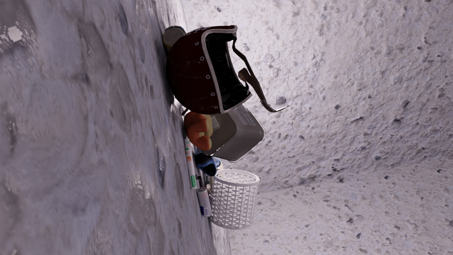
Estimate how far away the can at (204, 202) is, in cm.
103.5
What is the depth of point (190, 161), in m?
0.91
